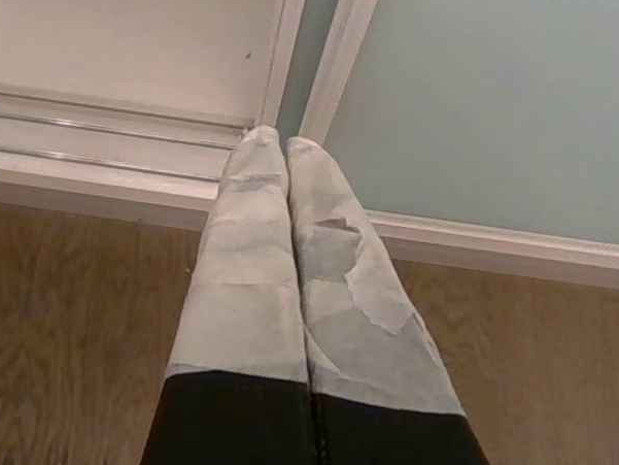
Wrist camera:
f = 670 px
Input: Tell me how far into the scene the point at (378, 186) sits, measured from the camera. Reply in plain English.
Output: Maybe 712 millimeters.
Input: Tell me how far into the scene the point at (47, 286) sits, measured from the camera. Reply in plain English.
Output: Maybe 693 millimeters.
Input: Tell me how far into the scene the point at (482, 262) sits, measured from the camera. Reply in plain English.
Output: Maybe 798 millimeters.
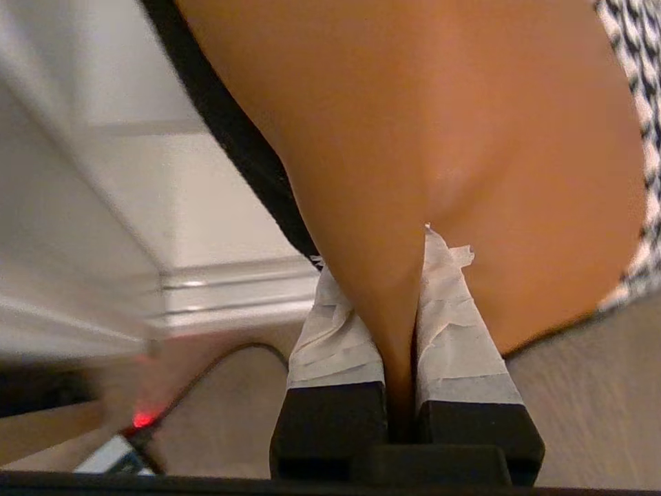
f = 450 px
Input: Tell me how far into the scene the point at (644, 461) sits, measured from the camera. Reply in plain English.
Output: Maybe 889 millimeters.
Input: Tell me how far into the scene the point at (218, 430) sits, measured from the camera. Reply in plain English.
Output: Maybe 755 millimeters.
Input: Tell me how far into the scene the point at (222, 275) sits, measured from the camera. Reply in plain English.
Output: Maybe 786 millimeters.
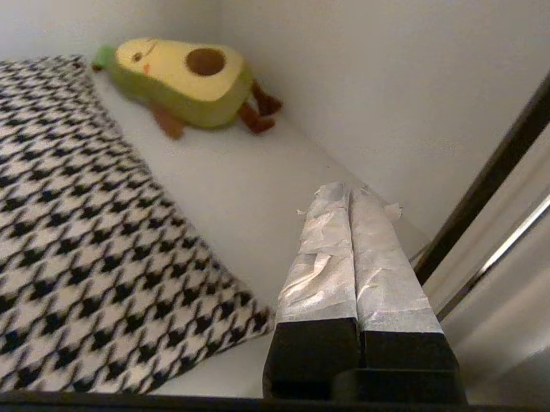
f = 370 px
Input: Tell me how far into the scene the point at (78, 374) sits, measured from the camera. Reply in plain English.
Output: Maybe 256 millimeters.
Input: Tell me how far into the scene the point at (39, 365) sits, measured from the camera. Reply in plain English.
Output: Maybe 256 millimeters.
Input: Tell me how far into the scene the point at (106, 342) sits, measured from the camera. Reply in plain English.
Output: Maybe 273 millimeters.
